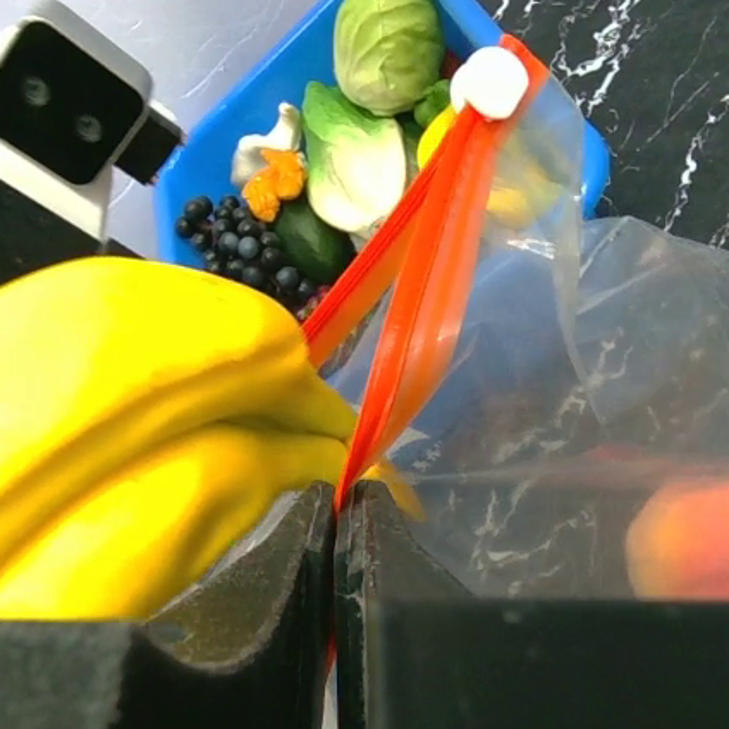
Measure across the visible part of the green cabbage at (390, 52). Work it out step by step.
Actual size: about 8.0 cm
Endpoints: (334, 52), (442, 52)
Size in pixels = 442 - 334 = 108 px
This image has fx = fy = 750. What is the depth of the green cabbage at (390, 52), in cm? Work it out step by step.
Distance = focal length * actual size / size in pixels = 750 * 8.0 / 108 = 55.6 cm
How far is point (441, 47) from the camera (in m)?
0.56
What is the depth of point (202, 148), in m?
0.67
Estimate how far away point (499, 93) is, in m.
0.16
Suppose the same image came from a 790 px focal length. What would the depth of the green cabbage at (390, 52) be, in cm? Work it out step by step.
Distance = focal length * actual size / size in pixels = 790 * 8.0 / 108 = 58.5 cm
